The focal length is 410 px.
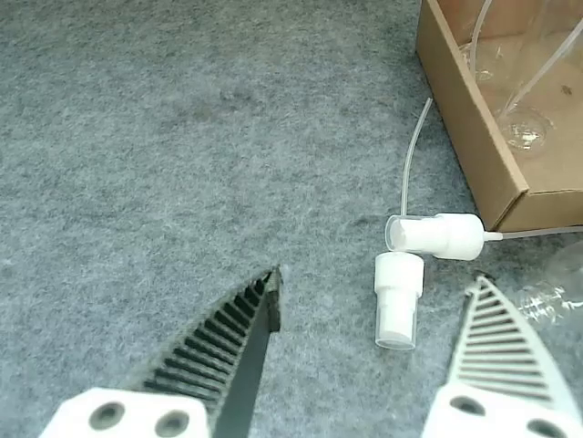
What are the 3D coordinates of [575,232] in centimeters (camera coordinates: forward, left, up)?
(21.1, -14.6, -0.7)

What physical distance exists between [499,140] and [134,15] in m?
0.287

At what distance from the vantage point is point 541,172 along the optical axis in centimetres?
22.9

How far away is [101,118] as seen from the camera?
0.275 meters

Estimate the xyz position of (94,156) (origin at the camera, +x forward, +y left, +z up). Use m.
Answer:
(0.259, 0.123, 0.039)

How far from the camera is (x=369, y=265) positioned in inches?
8.29

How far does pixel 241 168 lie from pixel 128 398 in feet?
0.599

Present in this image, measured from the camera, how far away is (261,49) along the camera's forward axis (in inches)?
11.67

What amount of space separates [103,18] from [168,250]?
22.1 centimetres

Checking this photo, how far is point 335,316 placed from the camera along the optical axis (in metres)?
0.199

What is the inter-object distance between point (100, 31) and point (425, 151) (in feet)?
0.860

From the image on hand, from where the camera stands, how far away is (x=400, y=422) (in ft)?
0.574

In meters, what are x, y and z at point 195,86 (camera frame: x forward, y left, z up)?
(0.283, 0.065, 0.091)

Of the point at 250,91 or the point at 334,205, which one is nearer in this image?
the point at 334,205

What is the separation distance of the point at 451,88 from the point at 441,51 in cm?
2.5

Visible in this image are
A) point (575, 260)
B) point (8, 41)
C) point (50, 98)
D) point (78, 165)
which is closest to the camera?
point (575, 260)

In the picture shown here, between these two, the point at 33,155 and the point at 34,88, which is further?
the point at 34,88

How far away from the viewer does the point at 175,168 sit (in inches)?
9.84

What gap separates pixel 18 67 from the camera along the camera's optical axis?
1.008ft

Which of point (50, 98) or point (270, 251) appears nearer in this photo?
point (270, 251)

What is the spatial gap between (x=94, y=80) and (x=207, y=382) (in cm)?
27.4

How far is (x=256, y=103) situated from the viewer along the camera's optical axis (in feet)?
0.890

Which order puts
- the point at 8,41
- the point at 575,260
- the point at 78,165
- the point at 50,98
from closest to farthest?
the point at 575,260 → the point at 78,165 → the point at 50,98 → the point at 8,41
